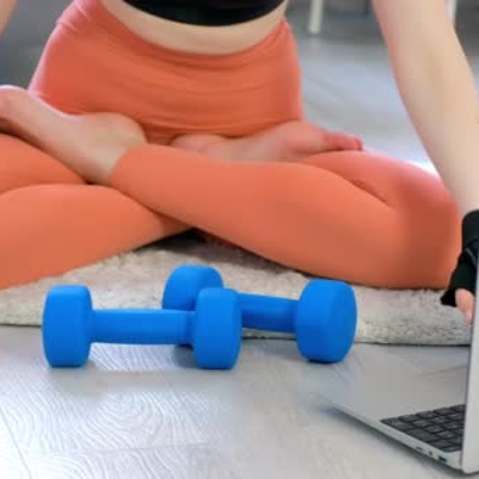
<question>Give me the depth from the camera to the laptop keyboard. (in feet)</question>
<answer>6.6 feet</answer>
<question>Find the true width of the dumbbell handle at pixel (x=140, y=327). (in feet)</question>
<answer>0.1 feet</answer>
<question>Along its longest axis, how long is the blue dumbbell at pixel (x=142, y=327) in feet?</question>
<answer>0.6 feet</answer>
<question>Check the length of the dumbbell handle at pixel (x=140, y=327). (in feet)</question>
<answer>0.3 feet</answer>
